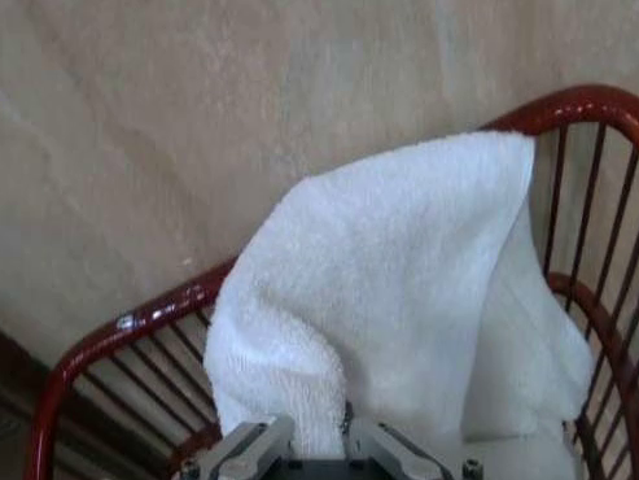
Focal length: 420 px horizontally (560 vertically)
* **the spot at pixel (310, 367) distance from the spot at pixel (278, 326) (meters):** 0.021
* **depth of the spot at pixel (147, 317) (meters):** 0.285
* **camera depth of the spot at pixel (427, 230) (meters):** 0.232
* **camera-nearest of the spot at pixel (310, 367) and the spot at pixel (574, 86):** spot at pixel (310, 367)
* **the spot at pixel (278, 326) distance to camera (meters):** 0.186
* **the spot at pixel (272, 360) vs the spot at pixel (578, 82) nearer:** spot at pixel (272, 360)
